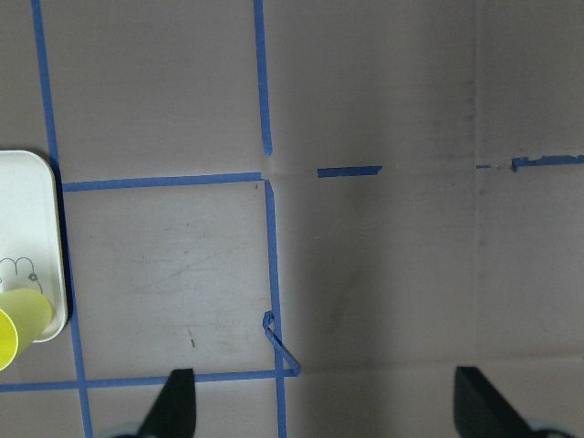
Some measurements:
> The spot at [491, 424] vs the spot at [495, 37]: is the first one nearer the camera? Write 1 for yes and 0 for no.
1
